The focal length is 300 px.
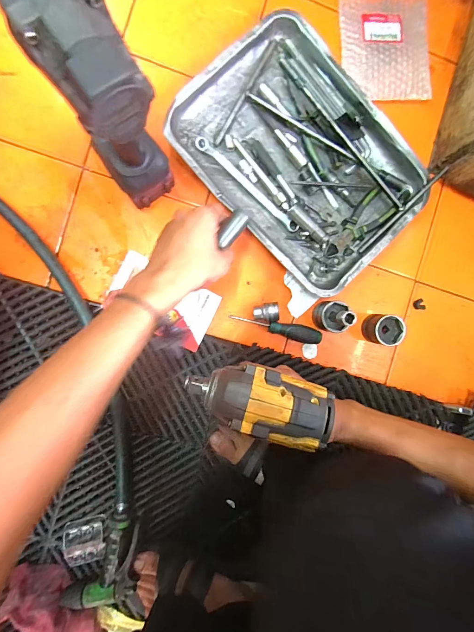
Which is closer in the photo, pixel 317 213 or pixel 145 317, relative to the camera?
pixel 145 317

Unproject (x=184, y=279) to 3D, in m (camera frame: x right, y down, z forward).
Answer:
(-0.050, -0.036, 0.291)

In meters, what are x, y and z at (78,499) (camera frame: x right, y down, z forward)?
(-0.263, 0.305, 0.502)

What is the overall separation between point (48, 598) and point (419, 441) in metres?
0.591

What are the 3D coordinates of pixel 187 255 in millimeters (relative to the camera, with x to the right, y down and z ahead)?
(-49, -60, 301)

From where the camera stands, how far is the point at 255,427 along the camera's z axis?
9.99 inches

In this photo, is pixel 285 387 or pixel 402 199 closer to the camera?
pixel 285 387

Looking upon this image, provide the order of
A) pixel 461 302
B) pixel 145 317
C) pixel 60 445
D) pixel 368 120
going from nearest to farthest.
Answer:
pixel 60 445 → pixel 145 317 → pixel 368 120 → pixel 461 302

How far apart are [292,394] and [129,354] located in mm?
142

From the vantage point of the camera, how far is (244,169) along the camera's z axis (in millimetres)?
480

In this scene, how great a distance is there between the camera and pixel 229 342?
508mm

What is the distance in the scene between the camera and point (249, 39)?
1.509 feet

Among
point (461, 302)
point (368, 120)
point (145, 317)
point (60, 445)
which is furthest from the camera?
point (461, 302)

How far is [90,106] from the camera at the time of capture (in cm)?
23.1

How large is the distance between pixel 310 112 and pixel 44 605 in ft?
2.888

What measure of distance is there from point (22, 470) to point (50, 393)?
4.7cm

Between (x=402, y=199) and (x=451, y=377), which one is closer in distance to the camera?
(x=402, y=199)

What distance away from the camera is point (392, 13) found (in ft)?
1.685

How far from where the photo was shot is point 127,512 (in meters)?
0.484

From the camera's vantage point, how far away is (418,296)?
0.540m

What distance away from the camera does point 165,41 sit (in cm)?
48.5

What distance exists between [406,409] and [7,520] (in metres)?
0.545

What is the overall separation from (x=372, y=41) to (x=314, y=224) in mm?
333
